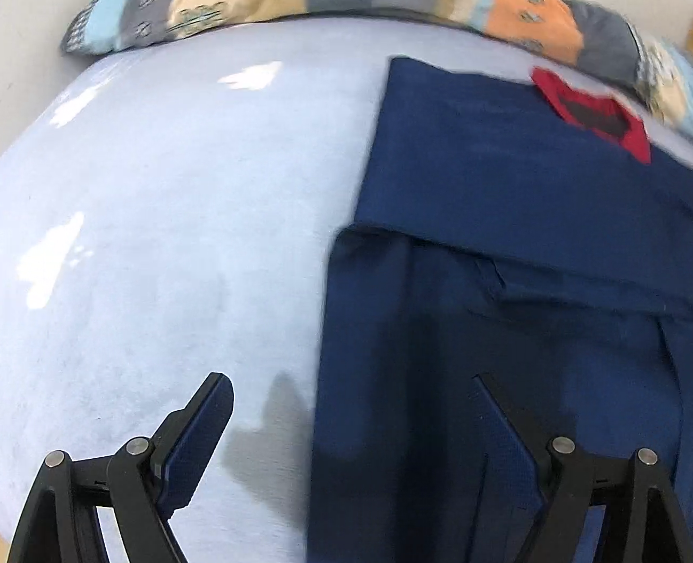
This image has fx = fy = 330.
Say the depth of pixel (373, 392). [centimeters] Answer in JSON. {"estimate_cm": 14.7}
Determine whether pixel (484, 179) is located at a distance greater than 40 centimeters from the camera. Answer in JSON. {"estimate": false}
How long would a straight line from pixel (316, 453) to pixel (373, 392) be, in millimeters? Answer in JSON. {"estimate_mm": 39}
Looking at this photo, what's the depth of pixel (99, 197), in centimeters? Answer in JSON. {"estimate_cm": 24.4}
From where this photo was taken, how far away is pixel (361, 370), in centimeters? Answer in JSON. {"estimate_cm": 15.0}
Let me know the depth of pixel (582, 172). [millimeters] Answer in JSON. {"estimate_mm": 236}
